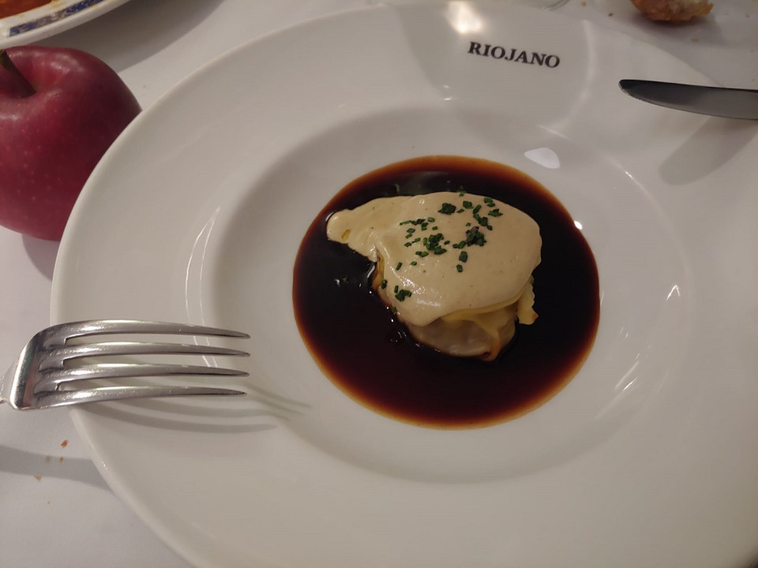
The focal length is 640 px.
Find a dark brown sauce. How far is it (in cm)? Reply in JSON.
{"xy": [423, 369], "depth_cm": 21.0}
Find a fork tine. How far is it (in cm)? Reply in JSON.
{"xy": [124, 394], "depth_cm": 15.7}
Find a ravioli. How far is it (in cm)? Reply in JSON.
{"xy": [448, 266], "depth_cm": 20.6}
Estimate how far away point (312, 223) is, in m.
0.236
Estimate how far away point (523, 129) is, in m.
0.234
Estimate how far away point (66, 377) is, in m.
0.157
